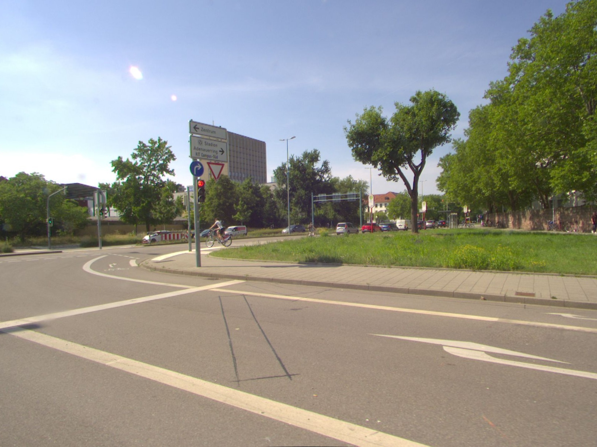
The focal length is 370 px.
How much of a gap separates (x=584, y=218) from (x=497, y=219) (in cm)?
2482

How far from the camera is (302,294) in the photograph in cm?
857

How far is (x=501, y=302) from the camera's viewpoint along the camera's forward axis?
7.40 meters

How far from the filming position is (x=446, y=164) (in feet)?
217

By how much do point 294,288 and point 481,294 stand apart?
437 cm

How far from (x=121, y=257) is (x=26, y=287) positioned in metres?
8.68

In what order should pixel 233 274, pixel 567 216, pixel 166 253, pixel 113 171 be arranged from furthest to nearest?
1. pixel 113 171
2. pixel 567 216
3. pixel 166 253
4. pixel 233 274

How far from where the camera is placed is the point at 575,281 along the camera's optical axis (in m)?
8.59

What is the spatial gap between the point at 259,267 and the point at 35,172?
149ft

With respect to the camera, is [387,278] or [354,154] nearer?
[387,278]

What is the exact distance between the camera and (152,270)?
46.6 feet

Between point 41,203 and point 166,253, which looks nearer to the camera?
point 166,253

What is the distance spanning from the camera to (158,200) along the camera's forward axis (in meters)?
57.4

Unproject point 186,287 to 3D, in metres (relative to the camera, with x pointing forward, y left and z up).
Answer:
(9.88, 3.01, -1.66)

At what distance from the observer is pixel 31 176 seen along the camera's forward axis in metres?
42.7

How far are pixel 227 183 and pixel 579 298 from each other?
223 feet

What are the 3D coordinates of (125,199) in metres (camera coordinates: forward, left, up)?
(53.51, 24.88, 3.38)

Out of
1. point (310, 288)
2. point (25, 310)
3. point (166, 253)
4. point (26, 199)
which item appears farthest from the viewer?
point (26, 199)

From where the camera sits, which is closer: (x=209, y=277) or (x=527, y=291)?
(x=527, y=291)

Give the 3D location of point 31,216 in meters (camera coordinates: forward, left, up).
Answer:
(42.72, 30.49, 0.74)

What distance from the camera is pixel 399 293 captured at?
28.1ft

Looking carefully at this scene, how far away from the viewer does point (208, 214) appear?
235 feet

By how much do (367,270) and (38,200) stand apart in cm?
4311
